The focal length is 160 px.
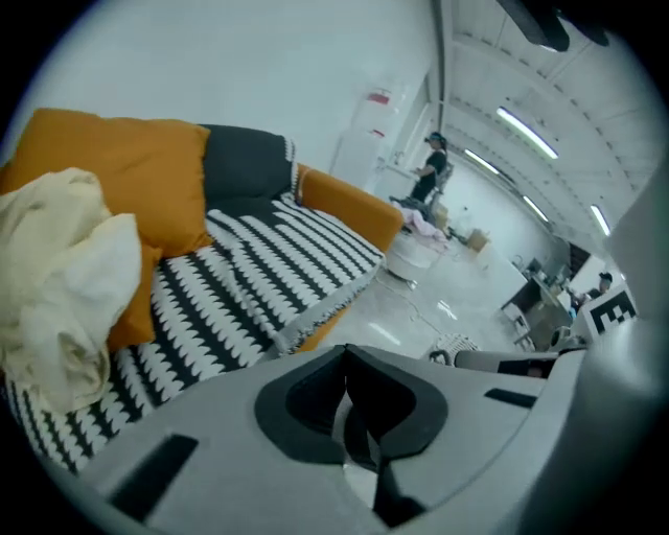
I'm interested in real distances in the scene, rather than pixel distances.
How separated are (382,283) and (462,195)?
5194 millimetres

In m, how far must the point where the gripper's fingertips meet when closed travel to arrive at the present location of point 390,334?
0.776

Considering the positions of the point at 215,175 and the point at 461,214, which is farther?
the point at 461,214

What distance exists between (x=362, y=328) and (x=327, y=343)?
200 millimetres

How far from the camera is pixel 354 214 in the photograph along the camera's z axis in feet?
2.048

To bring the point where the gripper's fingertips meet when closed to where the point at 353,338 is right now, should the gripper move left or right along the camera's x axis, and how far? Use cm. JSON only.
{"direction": "right", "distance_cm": 6.1}

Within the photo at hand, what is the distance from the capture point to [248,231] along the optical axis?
1.332 feet

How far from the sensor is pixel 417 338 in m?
0.818

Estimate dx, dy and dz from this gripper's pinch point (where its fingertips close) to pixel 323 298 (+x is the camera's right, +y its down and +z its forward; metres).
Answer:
(-0.043, 0.015, 0.243)

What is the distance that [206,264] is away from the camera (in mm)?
268

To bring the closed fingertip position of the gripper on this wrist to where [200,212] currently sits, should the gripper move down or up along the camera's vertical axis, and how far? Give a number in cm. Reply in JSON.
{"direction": "up", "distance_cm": 17.9}

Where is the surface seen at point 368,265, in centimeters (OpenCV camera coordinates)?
(9.9, -0.7, 52.3)

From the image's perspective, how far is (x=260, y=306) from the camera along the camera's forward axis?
26.3 cm

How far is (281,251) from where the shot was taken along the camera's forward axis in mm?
397

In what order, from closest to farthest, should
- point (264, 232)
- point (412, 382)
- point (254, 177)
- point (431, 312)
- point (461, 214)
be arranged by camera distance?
point (412, 382) → point (264, 232) → point (254, 177) → point (431, 312) → point (461, 214)

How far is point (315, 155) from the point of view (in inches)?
32.62

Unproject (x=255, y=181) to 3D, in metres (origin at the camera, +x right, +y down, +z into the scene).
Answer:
(-0.328, -0.343, 0.535)

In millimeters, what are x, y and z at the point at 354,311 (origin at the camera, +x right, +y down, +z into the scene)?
(84, 231, 810)

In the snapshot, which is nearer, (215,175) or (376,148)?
(215,175)

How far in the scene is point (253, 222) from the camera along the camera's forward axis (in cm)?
45.2

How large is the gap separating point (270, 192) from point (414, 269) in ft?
3.356

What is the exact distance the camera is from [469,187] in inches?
148.90

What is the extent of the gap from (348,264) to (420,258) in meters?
0.921

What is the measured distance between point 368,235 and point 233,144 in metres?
0.617

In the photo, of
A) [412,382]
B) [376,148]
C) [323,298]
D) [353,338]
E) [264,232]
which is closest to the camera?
[412,382]

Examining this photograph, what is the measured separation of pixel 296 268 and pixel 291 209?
351 millimetres

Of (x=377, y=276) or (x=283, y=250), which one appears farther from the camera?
(x=377, y=276)
